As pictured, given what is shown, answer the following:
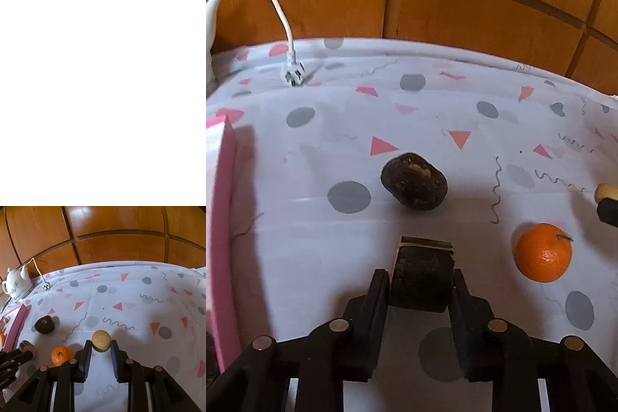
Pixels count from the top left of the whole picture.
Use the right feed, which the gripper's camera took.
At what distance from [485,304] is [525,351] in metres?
0.029

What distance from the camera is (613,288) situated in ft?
0.517

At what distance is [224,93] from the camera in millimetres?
265

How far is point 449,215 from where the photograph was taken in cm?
18.2

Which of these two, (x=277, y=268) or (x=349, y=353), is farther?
(x=277, y=268)

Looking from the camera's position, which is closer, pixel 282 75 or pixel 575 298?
pixel 575 298

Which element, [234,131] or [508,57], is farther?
[508,57]

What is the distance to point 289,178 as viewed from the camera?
0.180m

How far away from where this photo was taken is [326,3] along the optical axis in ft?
0.955

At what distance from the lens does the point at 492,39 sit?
37.3 centimetres

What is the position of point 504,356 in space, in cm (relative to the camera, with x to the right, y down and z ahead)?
(2.6, 4.3, 6.1)

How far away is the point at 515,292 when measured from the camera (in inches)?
5.85

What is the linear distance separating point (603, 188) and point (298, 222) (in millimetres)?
224

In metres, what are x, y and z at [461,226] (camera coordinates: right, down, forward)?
(0.034, 0.014, 0.178)

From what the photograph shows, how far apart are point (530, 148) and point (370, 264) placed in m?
0.223

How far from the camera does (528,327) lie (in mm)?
133

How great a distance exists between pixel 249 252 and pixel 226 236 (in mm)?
19

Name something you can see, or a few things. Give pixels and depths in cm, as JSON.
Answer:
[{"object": "dark round root", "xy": [415, 180], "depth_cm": 16.4}, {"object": "dark cut root chunk", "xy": [421, 278], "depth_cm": 10.5}, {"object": "mandarin", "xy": [544, 252], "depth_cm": 13.9}, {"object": "pink tray", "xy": [223, 209], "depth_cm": 13.8}]
